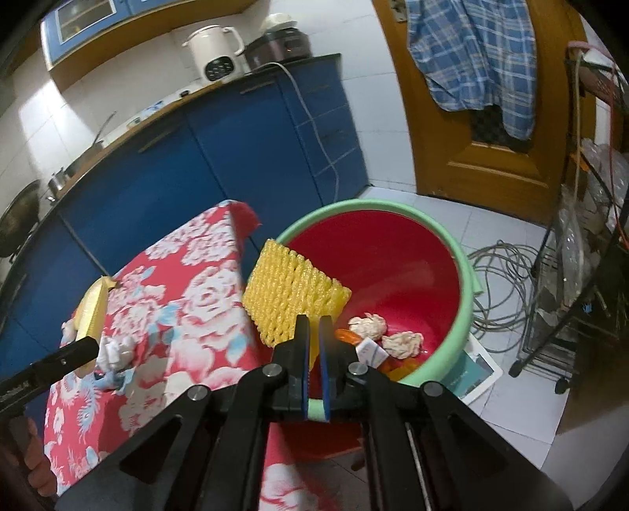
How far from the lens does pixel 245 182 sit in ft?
2.592

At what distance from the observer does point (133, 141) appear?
0.469m

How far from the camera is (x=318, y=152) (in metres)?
0.982

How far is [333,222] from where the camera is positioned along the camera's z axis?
0.314 metres

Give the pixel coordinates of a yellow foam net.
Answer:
(291, 297)

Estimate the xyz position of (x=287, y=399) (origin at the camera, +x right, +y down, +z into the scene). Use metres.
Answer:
(-0.008, 0.045, 0.069)

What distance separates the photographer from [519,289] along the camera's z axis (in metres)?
0.614

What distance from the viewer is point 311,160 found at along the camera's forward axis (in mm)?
969

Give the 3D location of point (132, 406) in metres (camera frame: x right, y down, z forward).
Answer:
(-0.191, 0.155, 0.165)

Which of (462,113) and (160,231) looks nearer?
(160,231)

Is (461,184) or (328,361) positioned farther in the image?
(461,184)

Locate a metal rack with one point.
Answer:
[582, 236]

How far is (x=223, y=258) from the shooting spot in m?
0.293

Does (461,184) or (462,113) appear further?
(461,184)

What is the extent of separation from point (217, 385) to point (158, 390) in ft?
0.260

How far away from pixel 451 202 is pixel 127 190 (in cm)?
132.0

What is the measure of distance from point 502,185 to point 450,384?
0.921 metres

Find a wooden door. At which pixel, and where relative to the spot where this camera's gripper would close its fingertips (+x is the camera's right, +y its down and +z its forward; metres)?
(491, 149), offset (0.731, -0.488, 0.578)

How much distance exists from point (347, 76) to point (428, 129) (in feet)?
1.523

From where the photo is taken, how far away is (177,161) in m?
0.594
